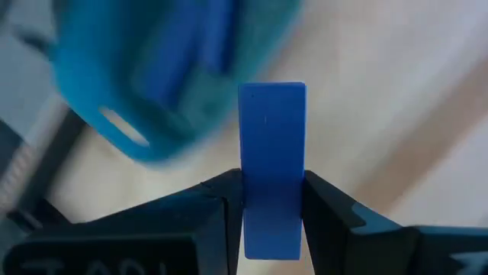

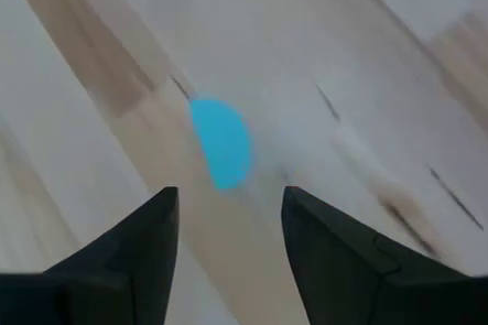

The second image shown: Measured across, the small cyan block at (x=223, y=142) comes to 22 millimeters.
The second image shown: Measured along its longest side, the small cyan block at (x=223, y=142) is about 40 millimeters.
